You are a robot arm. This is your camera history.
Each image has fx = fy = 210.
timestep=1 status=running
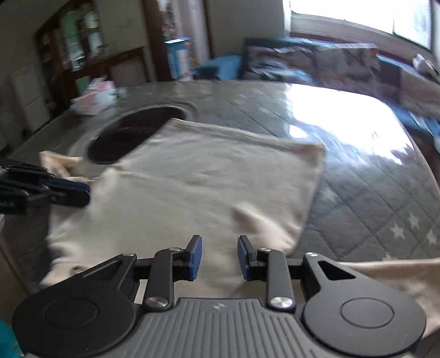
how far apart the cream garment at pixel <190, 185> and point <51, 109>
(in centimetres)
478.9 cm

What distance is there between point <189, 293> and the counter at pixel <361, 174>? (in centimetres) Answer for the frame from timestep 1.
26.4 cm

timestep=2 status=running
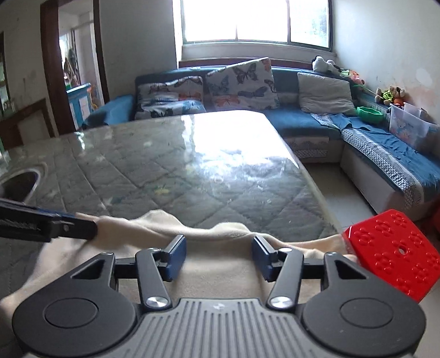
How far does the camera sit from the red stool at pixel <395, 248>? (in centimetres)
36.2 cm

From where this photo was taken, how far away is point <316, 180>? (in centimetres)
141.1 cm

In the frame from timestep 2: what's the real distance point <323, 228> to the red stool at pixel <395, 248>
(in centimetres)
38.3 cm

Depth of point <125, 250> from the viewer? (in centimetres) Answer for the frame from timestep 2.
15.8 cm

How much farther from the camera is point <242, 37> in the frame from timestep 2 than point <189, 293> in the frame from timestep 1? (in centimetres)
214.2 cm

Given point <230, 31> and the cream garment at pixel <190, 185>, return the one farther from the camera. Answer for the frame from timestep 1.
Point <230, 31>

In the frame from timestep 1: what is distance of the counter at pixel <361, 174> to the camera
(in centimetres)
24.8 cm

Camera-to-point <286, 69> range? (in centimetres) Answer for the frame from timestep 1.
156.0 cm

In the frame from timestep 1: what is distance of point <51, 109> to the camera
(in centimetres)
319.0 cm

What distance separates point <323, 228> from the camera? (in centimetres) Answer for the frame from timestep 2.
19.6 cm

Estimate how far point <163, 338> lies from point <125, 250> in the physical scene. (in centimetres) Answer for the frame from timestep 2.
13.5 cm

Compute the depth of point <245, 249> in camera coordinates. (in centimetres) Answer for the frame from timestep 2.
15.7 cm

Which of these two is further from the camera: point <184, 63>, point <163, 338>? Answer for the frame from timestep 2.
Point <184, 63>

